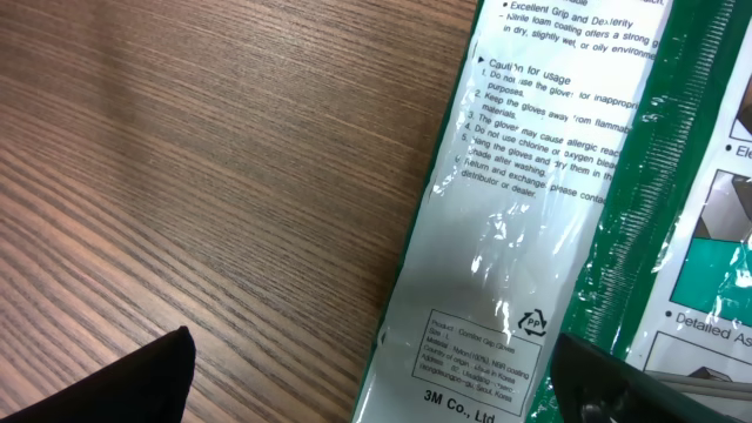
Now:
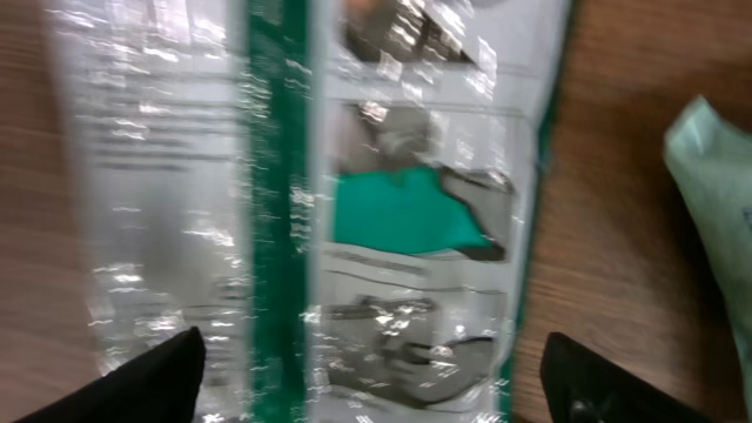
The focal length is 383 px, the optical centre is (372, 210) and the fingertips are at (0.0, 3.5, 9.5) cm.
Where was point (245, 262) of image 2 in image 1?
[559, 300]
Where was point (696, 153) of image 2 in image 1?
out of view
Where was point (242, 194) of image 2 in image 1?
[584, 231]
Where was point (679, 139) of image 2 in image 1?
out of view
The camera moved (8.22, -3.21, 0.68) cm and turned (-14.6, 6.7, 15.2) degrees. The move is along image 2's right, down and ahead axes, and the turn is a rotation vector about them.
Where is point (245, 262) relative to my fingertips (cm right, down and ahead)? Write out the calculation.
Match in image 1: (559, 300)
Lens distortion: small
With the camera's turn undone = (559, 300) rotated by (14.6, -6.7, -15.2) degrees = (508, 157)
Parallax in x = 508 - 245 = 263 px
Pixels from centre = 508 - 372 = 136 px
Depth = (focal length * move right - pixels from centre * move ahead) / parallax = (383 * 8.22 - 136 * 0.68) / 263 = (3148.26 - 92.48) / 263 = 3055.78 / 263 = 11.6 cm
Right of the camera = (x - centre x) * depth / focal length = (245 - 372) * 11.6 / 383 = -3.8 cm
Down from the camera = (y - centre y) * depth / focal length = (262 - 210) * 11.6 / 383 = 1.6 cm
Offset = (right, down, depth) - fingertips = (-3.8, 1.6, 11.6) - (0.0, 3.5, 9.5) = (-3.8, -1.9, 2.1) cm
If I closed now, would that point be between the fingertips? no
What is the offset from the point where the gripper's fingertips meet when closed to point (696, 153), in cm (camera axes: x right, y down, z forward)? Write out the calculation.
Match in image 1: out of view, so can't triangulate
Depth ~ 8.1 cm
Right of the camera = (x - centre x) * depth / focal length = (696 - 372) * 8.1 / 383 = 6.9 cm
Down from the camera = (y - centre y) * depth / focal length = (153 - 210) * 8.1 / 383 = -1.2 cm
Offset = (right, down, depth) - fingertips = (6.9, -1.2, 8.1) - (0.0, 3.5, 9.5) = (6.9, -4.7, -1.4) cm
If I closed now, would that point be between the fingertips? no
